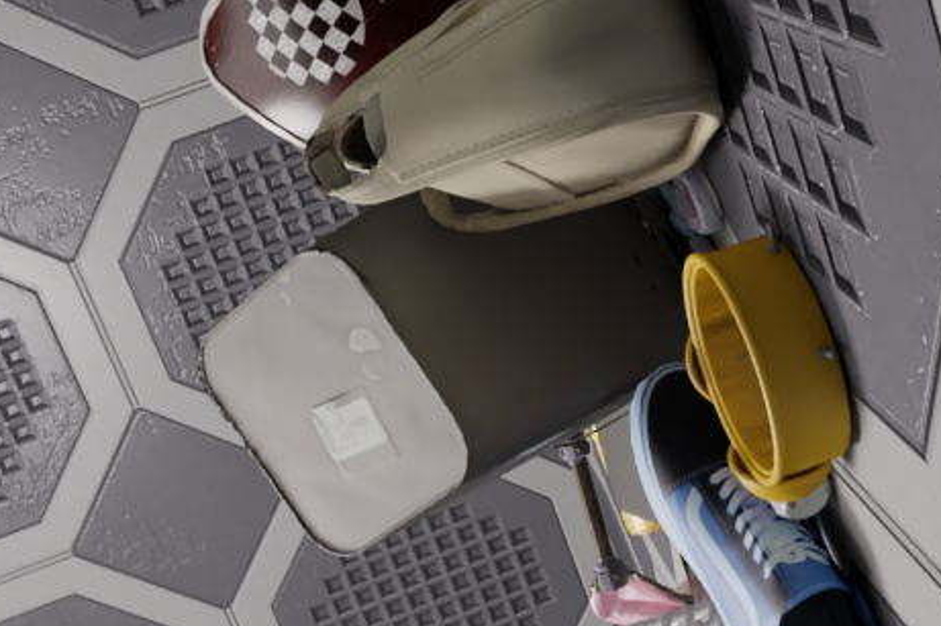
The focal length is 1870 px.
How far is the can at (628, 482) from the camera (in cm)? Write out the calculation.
Endpoints: (605, 422), (640, 534)
Physical span ≈ 10.1 cm
Span in the image = √((640 − 605)² + (534 − 422)²) = 117 px
Distance from the camera = focal length × physical span / span in the image = 1870 × 10.1 / 117 = 161.4 cm
